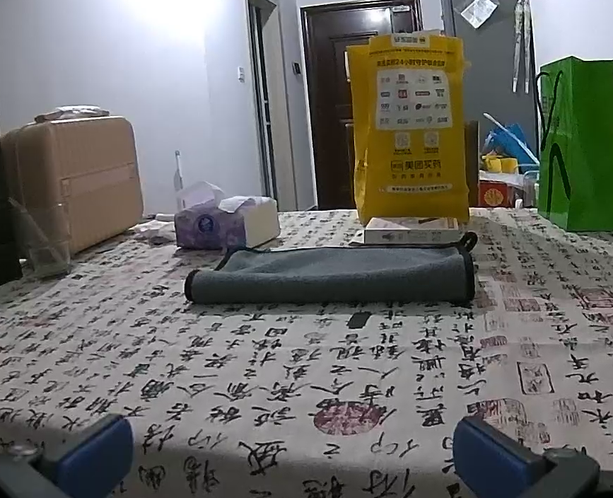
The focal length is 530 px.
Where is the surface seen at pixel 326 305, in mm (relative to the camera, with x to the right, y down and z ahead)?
(19, 55, 511)

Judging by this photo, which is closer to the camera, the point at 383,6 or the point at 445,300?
the point at 445,300

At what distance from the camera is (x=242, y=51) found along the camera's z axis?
369.1cm

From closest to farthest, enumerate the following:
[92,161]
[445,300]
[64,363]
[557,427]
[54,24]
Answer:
[557,427] < [64,363] < [445,300] < [92,161] < [54,24]

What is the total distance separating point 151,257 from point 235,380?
0.474 m

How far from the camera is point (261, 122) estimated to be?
13.625 ft

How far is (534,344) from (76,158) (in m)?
0.758

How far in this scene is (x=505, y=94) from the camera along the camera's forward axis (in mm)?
3114

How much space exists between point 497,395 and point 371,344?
0.125 m

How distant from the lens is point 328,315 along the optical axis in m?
0.481

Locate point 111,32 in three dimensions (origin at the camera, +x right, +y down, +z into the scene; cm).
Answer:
(-129.1, -147.4, 315.0)

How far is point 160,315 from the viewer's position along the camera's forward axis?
52.1 cm

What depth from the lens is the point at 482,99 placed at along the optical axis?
3.170 meters

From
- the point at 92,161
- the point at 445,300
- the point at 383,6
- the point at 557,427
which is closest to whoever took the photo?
the point at 557,427

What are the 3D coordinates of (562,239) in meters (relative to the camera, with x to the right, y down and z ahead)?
(0.372, -0.020, 0.701)

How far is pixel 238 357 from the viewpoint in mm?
406

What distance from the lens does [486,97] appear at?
10.352ft

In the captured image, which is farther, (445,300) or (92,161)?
(92,161)

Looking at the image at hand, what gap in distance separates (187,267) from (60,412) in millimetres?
387

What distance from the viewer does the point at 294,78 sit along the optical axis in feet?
16.099

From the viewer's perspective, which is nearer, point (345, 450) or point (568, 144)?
point (345, 450)

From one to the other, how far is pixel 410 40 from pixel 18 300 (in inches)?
26.47

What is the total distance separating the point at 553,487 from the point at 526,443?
211mm
